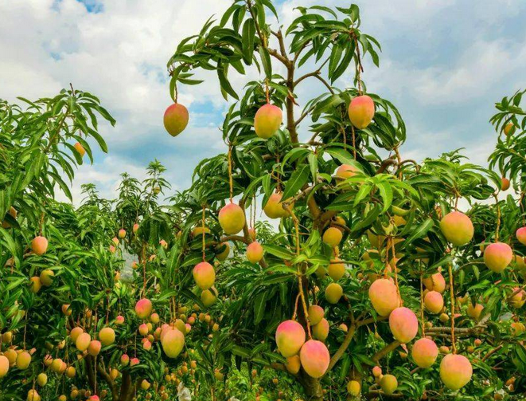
(1) I'd like to know the width of the red-blushed mango at [457, 228]. (Unit: m)
Solution: I'd put it at 0.10 meters.
(2) Give me the width of the green leaf at [296, 181], please. (Unit: m)
Solution: I'd put it at 0.04 meters.
(3) Distance between the green leaf at [296, 181] and the red-blushed mango at [457, 228] please
(Unit: m)
Solution: I get 0.54 meters.
